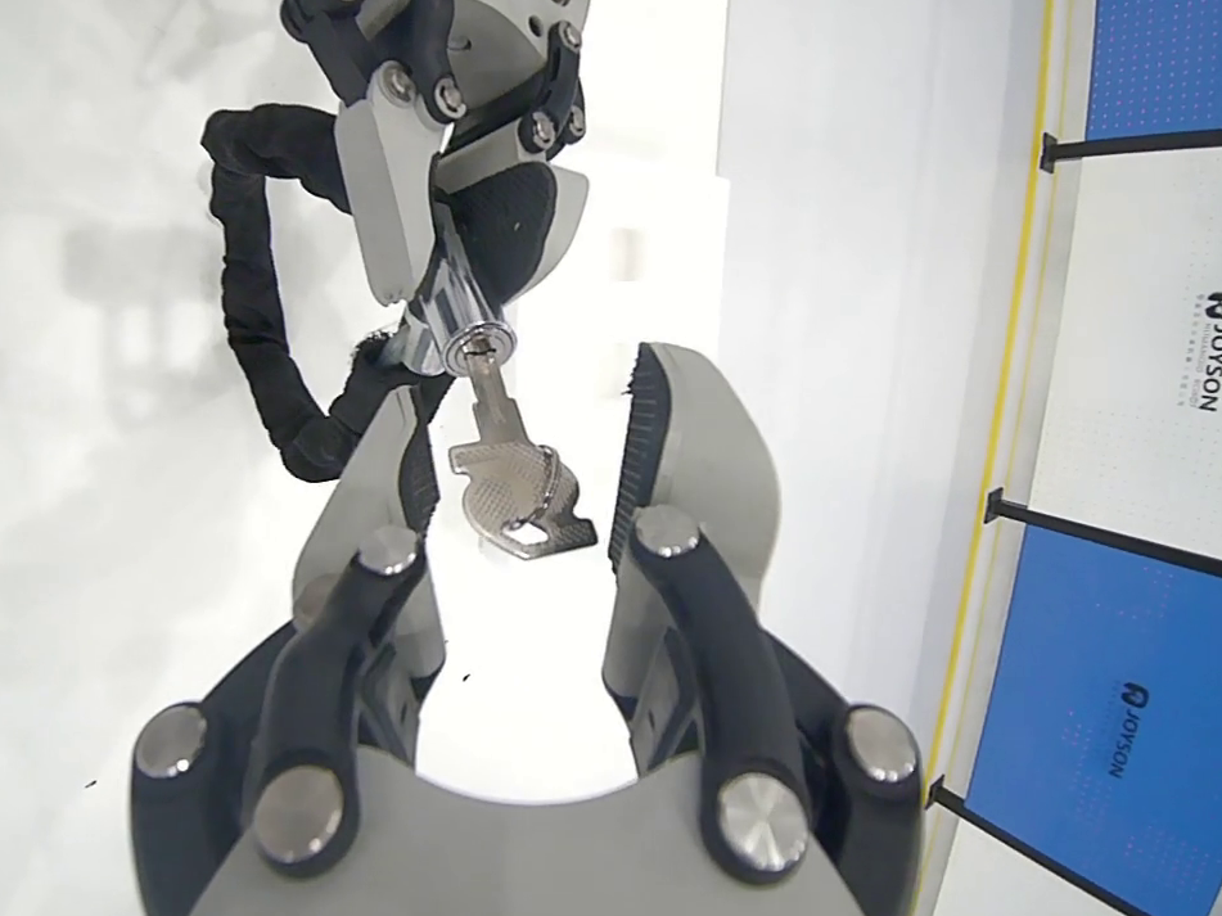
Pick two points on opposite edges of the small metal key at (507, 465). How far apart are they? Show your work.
Real span ≈ 1.9 cm
Opposite edges: (464, 493), (540, 444)
Span in the image = √((540 - 464)² + (493 - 444)²) = 90 px
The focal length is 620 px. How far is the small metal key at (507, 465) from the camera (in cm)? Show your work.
Depth = focal length × real span / span in the image = 620 × 1.9 / 90 = 13.1 cm
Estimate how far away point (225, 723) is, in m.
0.073
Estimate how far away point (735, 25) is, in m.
1.312
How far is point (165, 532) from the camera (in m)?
0.359
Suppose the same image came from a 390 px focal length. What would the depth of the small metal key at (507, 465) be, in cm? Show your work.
Depth = focal length × real span / span in the image = 390 × 1.9 / 90 = 8.2 cm
